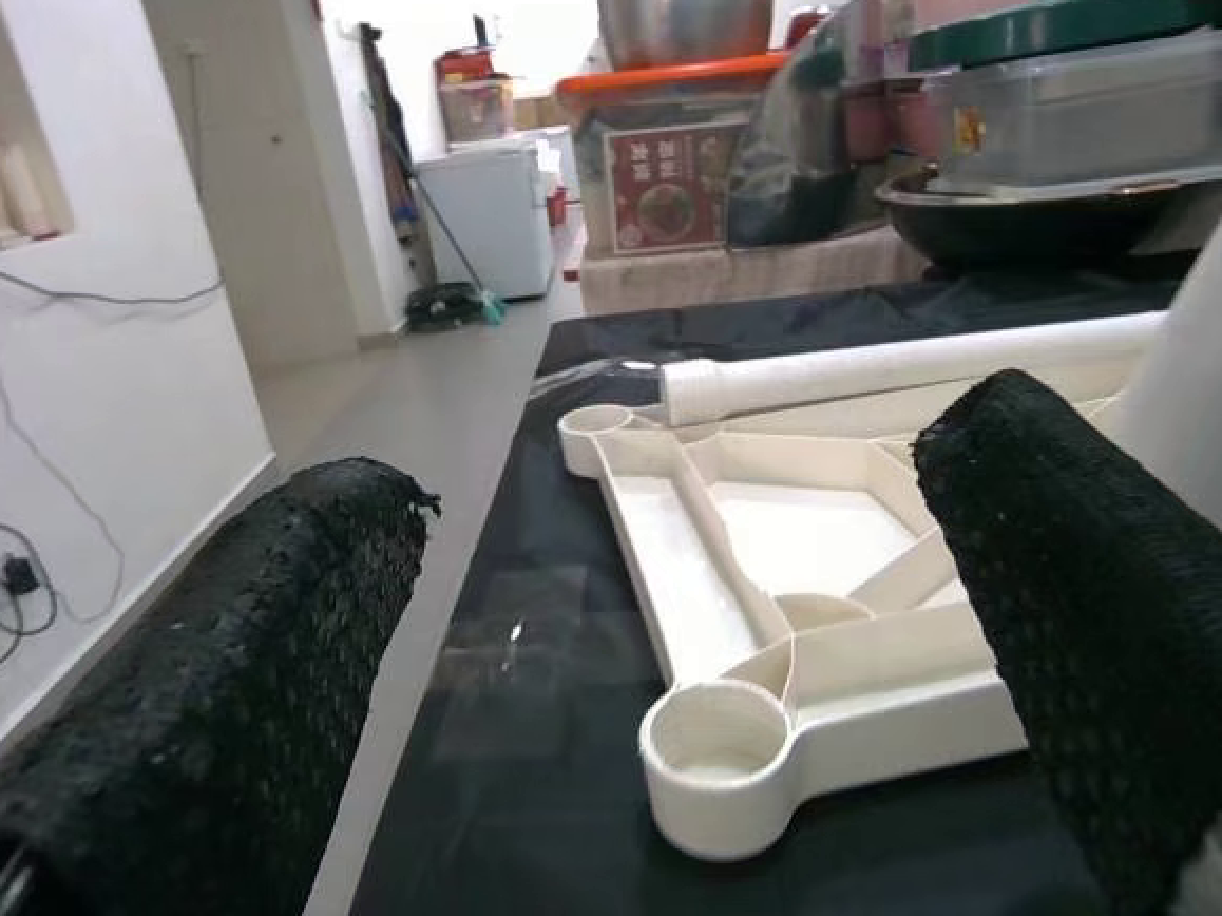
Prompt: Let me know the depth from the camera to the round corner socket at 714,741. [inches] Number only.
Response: 12.1

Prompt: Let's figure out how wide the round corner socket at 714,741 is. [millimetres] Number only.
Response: 48

